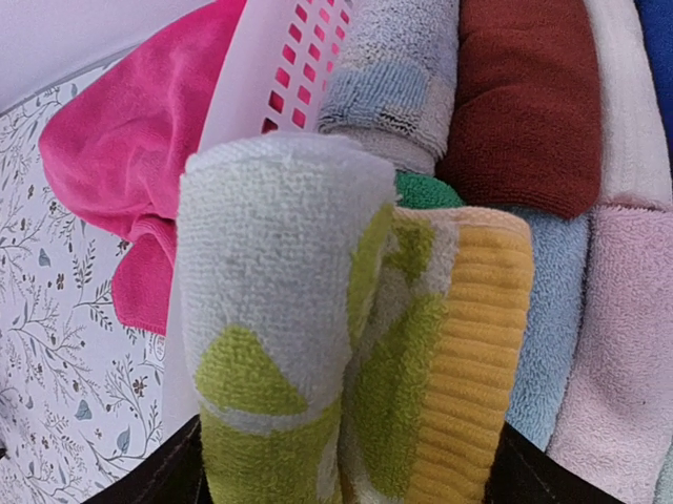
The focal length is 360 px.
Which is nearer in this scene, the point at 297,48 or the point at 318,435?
the point at 318,435

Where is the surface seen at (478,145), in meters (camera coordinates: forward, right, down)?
(0.114, 0.049, -0.036)

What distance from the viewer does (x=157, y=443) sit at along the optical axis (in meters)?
0.222

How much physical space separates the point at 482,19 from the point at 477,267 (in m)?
0.117

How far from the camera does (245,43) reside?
0.344ft

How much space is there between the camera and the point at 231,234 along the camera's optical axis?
64 mm

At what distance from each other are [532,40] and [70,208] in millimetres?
330

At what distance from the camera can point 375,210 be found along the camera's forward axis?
0.224ft

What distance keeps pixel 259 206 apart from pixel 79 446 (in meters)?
0.364

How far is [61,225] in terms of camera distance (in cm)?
27.9

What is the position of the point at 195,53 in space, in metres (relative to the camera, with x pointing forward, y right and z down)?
(0.215, -0.102, -0.141)

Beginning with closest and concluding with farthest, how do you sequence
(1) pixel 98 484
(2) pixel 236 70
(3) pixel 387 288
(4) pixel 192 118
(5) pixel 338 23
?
(3) pixel 387 288 → (2) pixel 236 70 → (5) pixel 338 23 → (4) pixel 192 118 → (1) pixel 98 484

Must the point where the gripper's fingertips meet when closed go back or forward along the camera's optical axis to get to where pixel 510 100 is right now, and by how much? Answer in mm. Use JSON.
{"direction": "forward", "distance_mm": 20}

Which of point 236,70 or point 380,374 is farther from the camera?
point 236,70

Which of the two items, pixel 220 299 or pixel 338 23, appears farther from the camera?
pixel 338 23

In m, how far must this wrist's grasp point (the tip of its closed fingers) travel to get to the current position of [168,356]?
0.057

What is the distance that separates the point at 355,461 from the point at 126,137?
0.229 metres

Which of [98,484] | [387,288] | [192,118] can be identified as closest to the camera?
[387,288]

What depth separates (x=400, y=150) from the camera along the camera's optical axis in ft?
0.376

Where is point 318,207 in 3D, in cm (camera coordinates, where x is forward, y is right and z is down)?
(6.4, -0.4, -0.8)

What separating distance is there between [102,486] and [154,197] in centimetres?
28.5

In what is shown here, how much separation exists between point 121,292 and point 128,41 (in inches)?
10.12

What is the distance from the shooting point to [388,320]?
0.265 feet

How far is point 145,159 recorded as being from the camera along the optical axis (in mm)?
196

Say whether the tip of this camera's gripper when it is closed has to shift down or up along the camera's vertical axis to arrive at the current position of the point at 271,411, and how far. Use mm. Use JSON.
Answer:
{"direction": "up", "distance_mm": 22}

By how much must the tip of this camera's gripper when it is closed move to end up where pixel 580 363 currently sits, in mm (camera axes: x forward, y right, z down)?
(13, 88, -11)

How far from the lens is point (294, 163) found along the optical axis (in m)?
0.064
